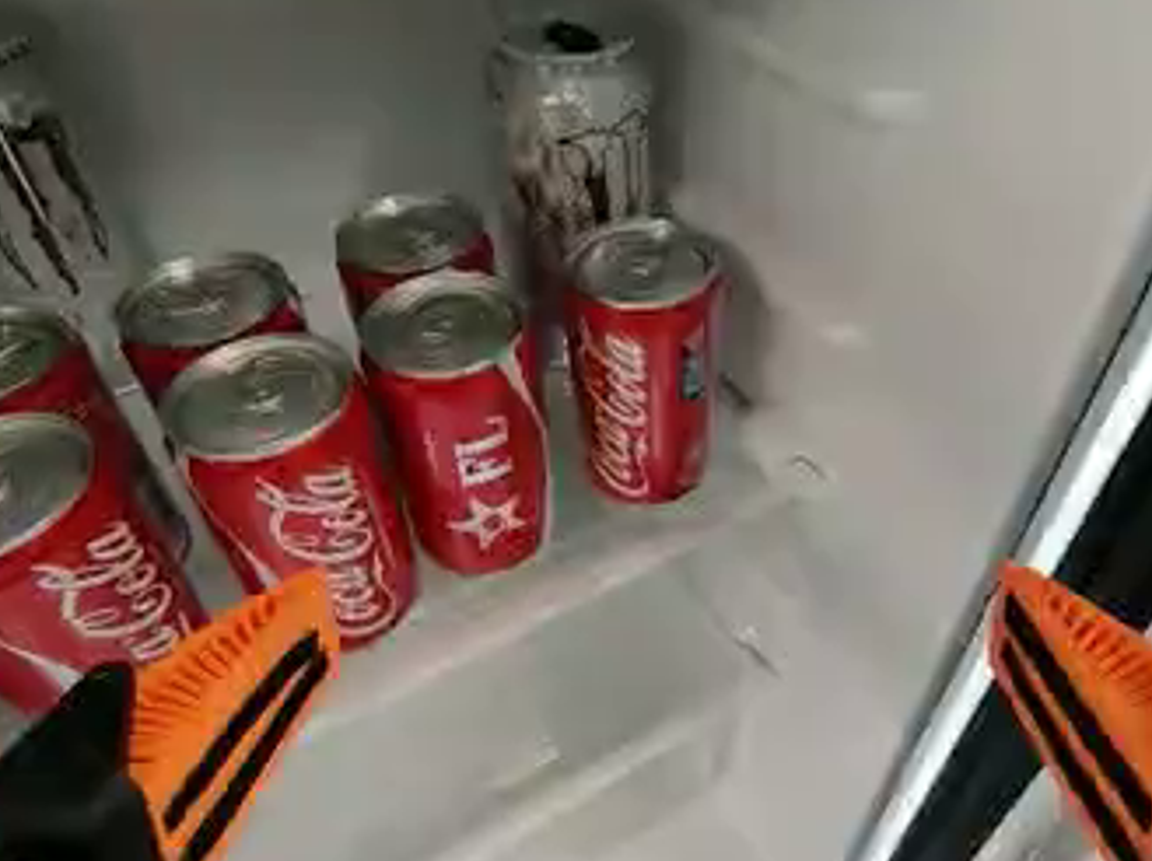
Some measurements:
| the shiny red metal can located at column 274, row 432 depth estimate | 228 mm |
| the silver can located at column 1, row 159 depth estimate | 306 mm |
